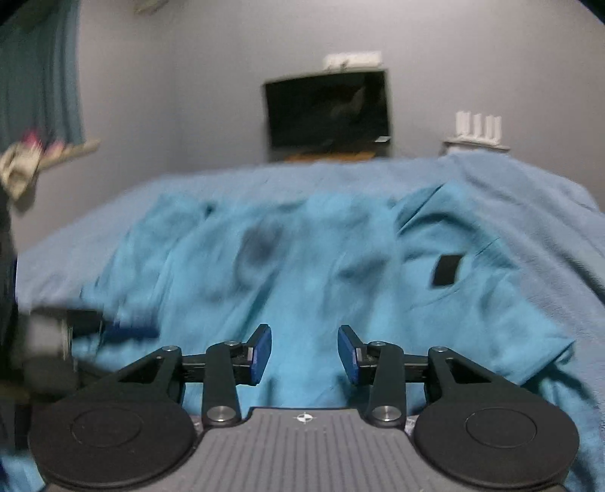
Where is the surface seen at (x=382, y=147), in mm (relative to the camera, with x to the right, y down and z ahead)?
(519, -820, 1792)

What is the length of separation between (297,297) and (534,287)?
0.288 meters

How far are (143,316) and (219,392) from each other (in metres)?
0.259

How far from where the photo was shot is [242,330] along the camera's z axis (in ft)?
0.778

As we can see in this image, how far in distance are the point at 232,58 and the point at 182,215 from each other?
212.8 centimetres

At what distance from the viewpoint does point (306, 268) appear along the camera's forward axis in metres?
0.300

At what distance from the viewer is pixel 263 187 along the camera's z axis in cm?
75.5

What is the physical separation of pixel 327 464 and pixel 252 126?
2.321 metres

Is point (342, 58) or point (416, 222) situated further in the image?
point (342, 58)

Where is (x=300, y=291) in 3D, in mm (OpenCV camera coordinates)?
(-6, 23, 278)

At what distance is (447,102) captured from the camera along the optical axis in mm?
1544

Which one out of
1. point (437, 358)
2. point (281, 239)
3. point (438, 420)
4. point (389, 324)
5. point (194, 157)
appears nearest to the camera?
point (438, 420)

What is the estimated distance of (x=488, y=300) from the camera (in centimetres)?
23.0

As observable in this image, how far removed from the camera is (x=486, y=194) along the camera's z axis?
52.4 cm

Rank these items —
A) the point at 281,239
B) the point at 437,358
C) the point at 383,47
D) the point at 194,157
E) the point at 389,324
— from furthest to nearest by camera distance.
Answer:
the point at 194,157, the point at 383,47, the point at 281,239, the point at 389,324, the point at 437,358

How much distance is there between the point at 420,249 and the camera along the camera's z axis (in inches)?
12.49

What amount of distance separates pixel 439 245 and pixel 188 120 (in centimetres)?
250.6

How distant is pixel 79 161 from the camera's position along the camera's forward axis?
1503mm

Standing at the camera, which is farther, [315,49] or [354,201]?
[315,49]

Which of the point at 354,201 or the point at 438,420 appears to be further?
the point at 354,201

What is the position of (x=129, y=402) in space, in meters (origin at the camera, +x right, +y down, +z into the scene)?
(-0.043, 0.033, 0.054)

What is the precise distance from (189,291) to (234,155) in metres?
2.145

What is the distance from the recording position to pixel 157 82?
200.6cm
